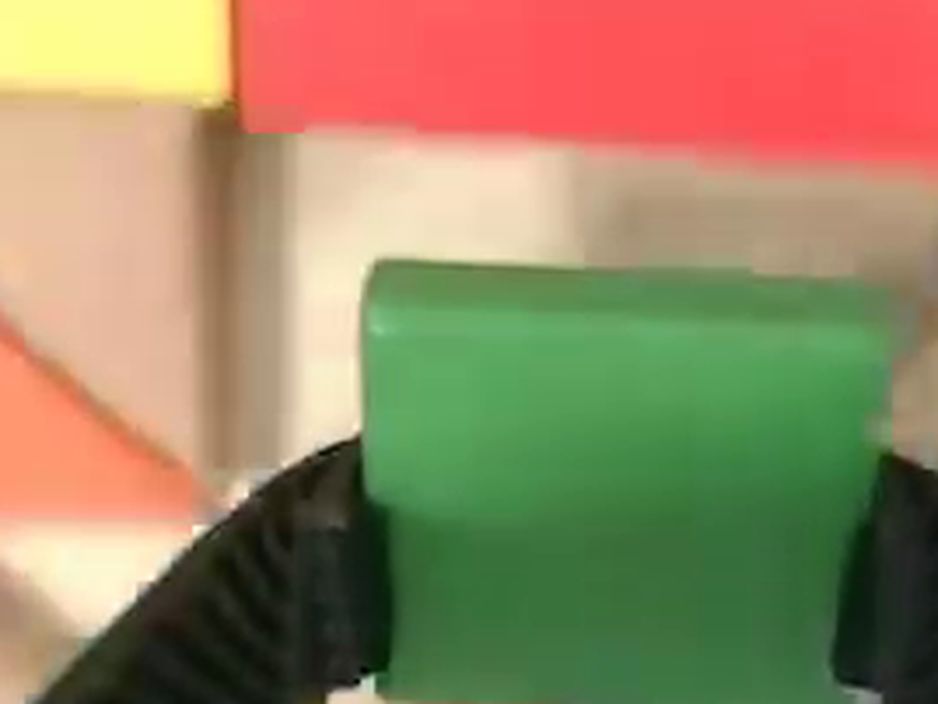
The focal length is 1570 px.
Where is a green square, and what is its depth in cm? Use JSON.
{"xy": [621, 464], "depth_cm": 11.1}
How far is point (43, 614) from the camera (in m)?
0.143
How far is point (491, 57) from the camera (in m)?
0.117
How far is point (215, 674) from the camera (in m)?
0.096
